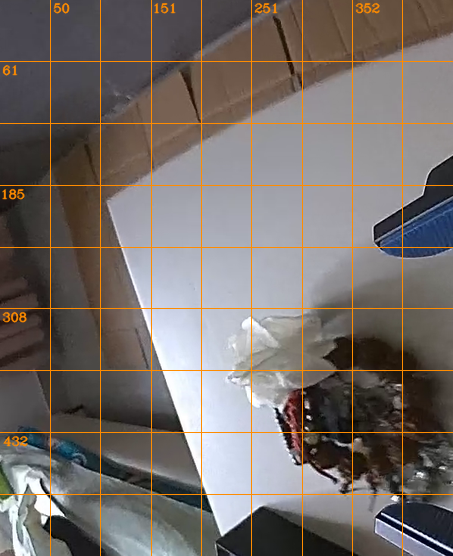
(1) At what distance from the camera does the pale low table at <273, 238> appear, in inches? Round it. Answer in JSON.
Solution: {"value_in": 12}
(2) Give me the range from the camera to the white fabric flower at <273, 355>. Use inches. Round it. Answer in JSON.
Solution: {"value_in": 10}
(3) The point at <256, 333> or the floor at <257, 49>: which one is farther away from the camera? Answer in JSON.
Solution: {"value": "floor at <257, 49>"}
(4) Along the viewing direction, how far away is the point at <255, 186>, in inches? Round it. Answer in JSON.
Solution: {"value_in": 12}
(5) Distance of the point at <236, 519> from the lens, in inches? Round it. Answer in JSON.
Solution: {"value_in": 16}
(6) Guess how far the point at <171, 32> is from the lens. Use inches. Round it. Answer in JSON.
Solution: {"value_in": 30}
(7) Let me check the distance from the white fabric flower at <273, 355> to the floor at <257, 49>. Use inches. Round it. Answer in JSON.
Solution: {"value_in": 28}
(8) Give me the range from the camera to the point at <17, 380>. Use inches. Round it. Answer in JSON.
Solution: {"value_in": 67}
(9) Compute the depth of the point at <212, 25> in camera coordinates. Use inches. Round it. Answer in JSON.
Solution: {"value_in": 31}
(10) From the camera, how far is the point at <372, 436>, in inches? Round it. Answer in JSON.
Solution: {"value_in": 10}
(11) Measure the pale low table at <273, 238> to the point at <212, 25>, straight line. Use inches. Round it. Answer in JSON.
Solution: {"value_in": 26}
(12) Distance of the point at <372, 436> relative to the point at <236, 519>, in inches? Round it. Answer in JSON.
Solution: {"value_in": 9}
